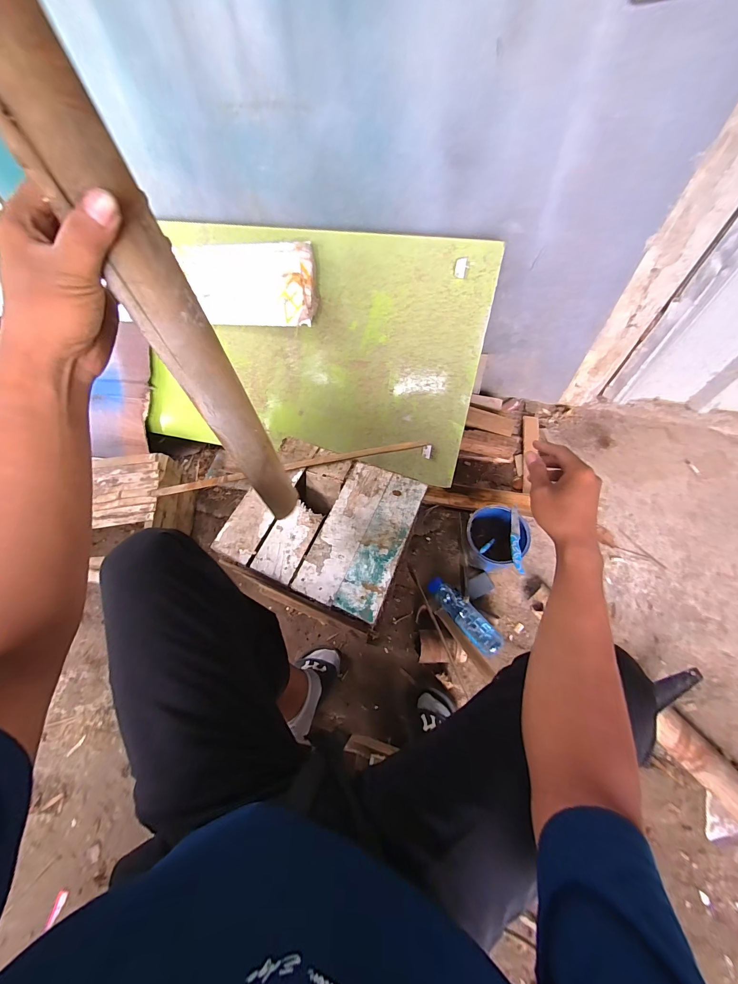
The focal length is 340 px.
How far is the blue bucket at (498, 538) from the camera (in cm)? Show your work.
Edges: (496, 506), (496, 570)
True span ~ 17.1 cm
Span in the image = 570 - 506 = 64 px
Depth = focal length * true span / span in the image = 340 * 17.1 / 64 = 90.8 cm
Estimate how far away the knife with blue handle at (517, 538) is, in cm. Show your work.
Edges: (512, 509), (519, 574)
True span ~ 16.2 cm
Span in the image = sqrt((519 - 512)**2 + (574 - 509)**2) = 65 px
Depth = focal length * true span / span in the image = 340 * 16.2 / 65 = 84.7 cm
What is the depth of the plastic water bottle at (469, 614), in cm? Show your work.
Edges: (430, 580), (498, 652)
True span ~ 24.1 cm
Span in the image = sqrt((498 - 430)**2 + (652 - 580)**2) = 99 px
Depth = focal length * true span / span in the image = 340 * 24.1 / 99 = 82.8 cm
